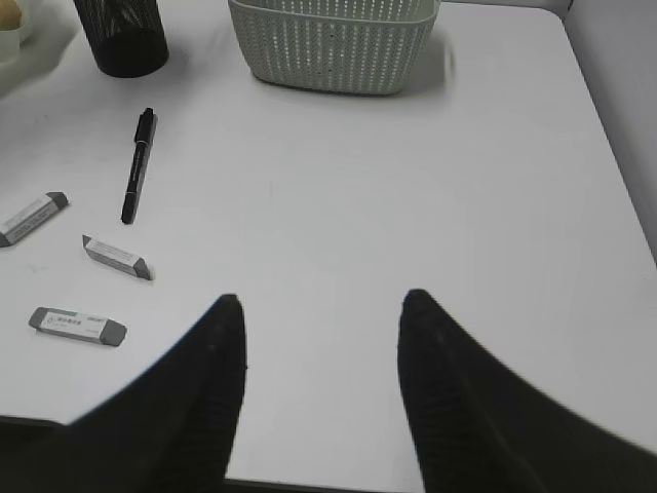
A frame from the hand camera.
Q1. left/right + up/down from the tool axis to the basket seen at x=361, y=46
(in metres) Roughly is fine. Answer in a sentence.
A1. The gripper is lined up with the basket once it moves 0.04 m right and 0.03 m up.

Q2. Along the approach direction, how far is the pen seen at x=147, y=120 past the fingertips? (in metres) Roughly is fine. Answer in a sentence.
A2. In the gripper's forward direction, the gap from the tips to the pen measures 0.38 m.

Q3. Approach-axis distance from fingertips to the eraser seen at x=51, y=320, please. (in metres) Roughly is fine. Answer in a sentence.
A3. The forward offset of the eraser seen at x=51, y=320 from the gripper's fingertips along the approach axis is 0.19 m.

Q4. In gripper-forward terms, how far away is the basket from the tips? (in metres) Roughly is fine. Answer in a sentence.
A4. Measured along the approach axis, the fingertips are short of the basket by 0.39 m.

Q5. What direction, left or right, puts the gripper in line with the pen? Answer in a sentence.
A5. To reach the pen, the hand has to go left.

Q6. How far must the arm move sideways so the gripper is aligned with the eraser seen at x=51, y=320? (in metres) Roughly is fine. Answer in a sentence.
A6. With respect to the gripper tips, the lateral displacement of the eraser seen at x=51, y=320 is 0.18 m left.

